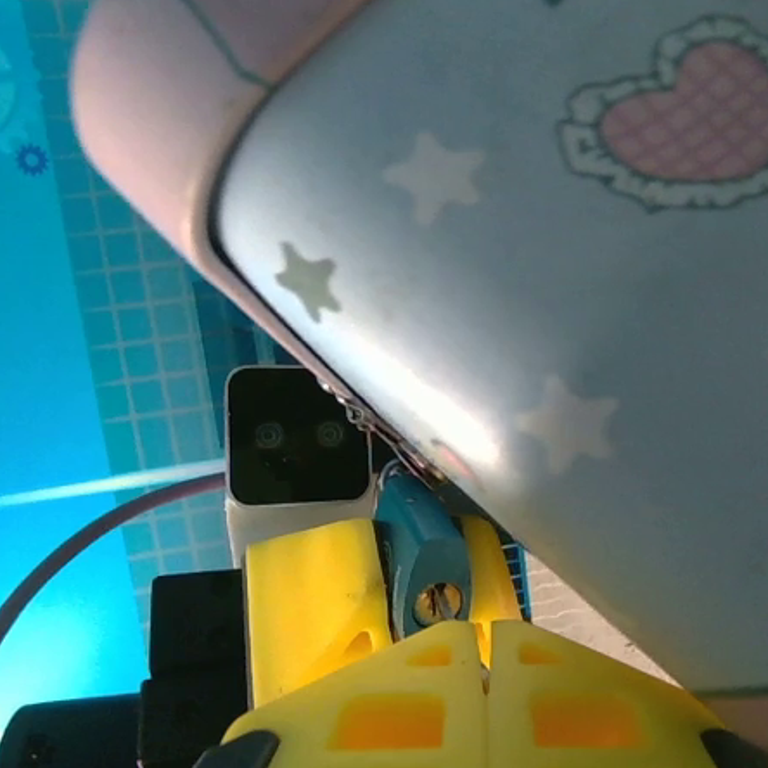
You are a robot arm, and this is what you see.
the padlock at pixel (424, 544) left-right relation to gripper	left
offset from gripper axis to the tin at pixel (701, 327)	right: 1.7 cm / up: 5.4 cm
lens-to-padlock at pixel (424, 544) distance	11.3 cm
